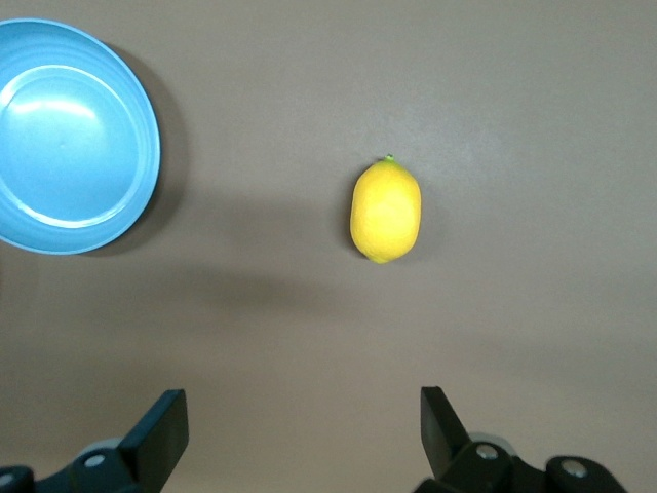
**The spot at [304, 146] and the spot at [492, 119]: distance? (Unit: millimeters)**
174

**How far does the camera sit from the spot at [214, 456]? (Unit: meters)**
0.425

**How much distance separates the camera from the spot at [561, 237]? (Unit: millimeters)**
380

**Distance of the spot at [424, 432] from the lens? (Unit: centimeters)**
14.3

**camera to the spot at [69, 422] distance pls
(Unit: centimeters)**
41.9

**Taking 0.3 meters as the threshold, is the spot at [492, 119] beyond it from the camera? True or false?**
true

